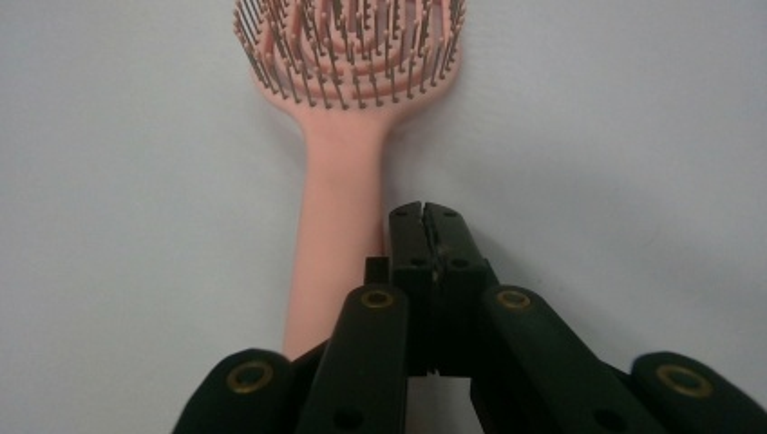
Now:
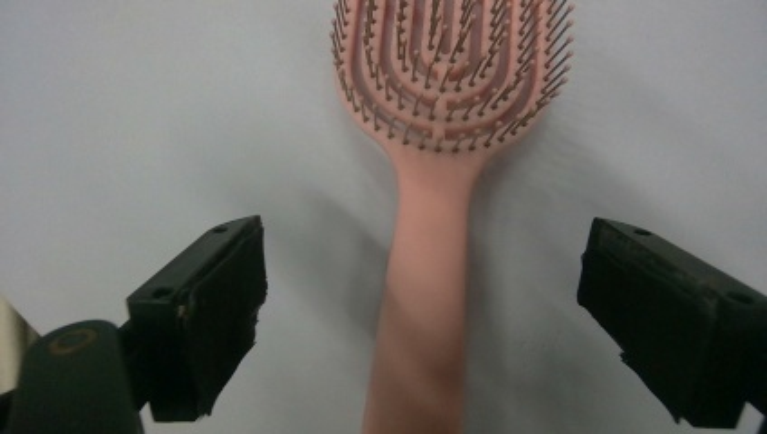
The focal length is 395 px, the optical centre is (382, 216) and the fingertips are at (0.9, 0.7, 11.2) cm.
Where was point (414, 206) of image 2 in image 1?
[323, 159]
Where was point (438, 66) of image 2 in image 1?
[346, 41]
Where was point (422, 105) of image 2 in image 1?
[332, 75]
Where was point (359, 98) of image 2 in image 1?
[269, 76]
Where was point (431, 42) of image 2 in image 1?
[338, 23]
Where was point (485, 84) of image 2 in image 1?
[394, 53]
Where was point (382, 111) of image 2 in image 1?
[290, 83]
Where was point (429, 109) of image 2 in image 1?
[335, 76]
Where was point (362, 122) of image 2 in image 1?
[271, 95]
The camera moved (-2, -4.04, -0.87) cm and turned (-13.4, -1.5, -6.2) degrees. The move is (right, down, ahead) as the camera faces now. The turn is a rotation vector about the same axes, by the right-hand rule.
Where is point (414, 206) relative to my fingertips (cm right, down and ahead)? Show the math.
Same point in image 1: (323, 159)
Lens distortion: small
Corrected for the turn = (323, 159) rotated by (13.4, 1.5, 6.2) degrees = (342, 54)
Disparity in y = 54 − 206 = -152 px
Pixels from centre = 54 − 216 = -162 px
Depth = (focal length × move down − pixels from centre × move ahead) / disparity = (395 × (-4.04) − (-162) × (-0.87)) / (-152) = (-1595.8 − 140.94) / (-152) = -1736.74 / (-152) = 11.4 cm
Right of the camera = (x − centre x) × depth / focal length = (414 − 382) × 11.4 / 395 = 0.9 cm
Down from the camera = (y − centre y) × depth / focal length = (206 − 216) × 11.4 / 395 = -0.3 cm
From the fingertips = (right, down, depth) − fingertips = (0.9, -0.3, 11.4) − (0.9, 0.7, 11.2) = (0.0, -1.0, 0.2) cm
Would the fingertips close on that exact spot? yes
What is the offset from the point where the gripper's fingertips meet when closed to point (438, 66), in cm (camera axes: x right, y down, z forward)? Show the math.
Same point in image 1: (346, 41)
Lens distortion: small
Corrected for the turn = (346, 41) rotated by (13.4, 1.5, 6.2) degrees = (379, -87)
Disparity in y = -87 − 66 = -153 px
Pixels from centre = -87 − 216 = -303 px
Depth = (focal length × move down − pixels from centre × move ahead) / disparity = (395 × (-4.04) − (-303) × (-0.87)) / (-153) = (-1595.8 − 263.61) / (-153) = -1859.41 / (-153) = 12.2 cm
Right of the camera = (x − centre x) × depth / focal length = (438 − 382) × 12.2 / 395 = 1.7 cm
Down from the camera = (y − centre y) × depth / focal length = (66 − 216) × 12.2 / 395 = -4.6 cm
From the fingertips = (right, down, depth) − fingertips = (1.7, -4.6, 12.2) − (0.9, 0.7, 11.2) = (0.8, -5.3, 1.0) cm
Would the fingertips close on that exact spot? no
